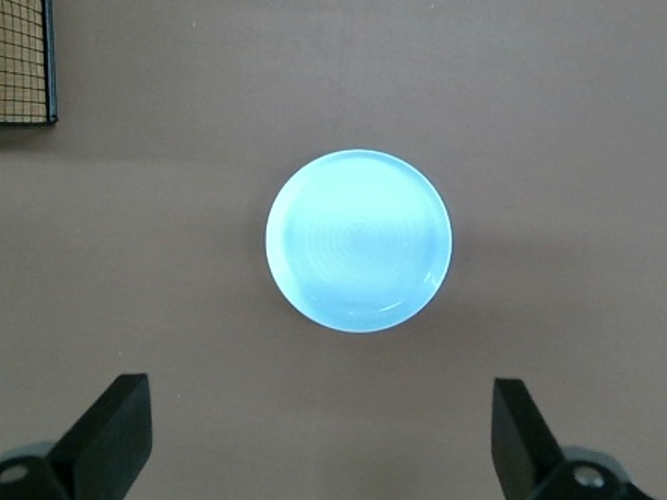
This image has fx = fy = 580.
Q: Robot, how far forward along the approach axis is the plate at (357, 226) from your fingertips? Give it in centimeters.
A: 42.9 centimeters.
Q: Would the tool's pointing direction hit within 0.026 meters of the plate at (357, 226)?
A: Nope.
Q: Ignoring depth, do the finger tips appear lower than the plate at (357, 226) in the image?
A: Yep.
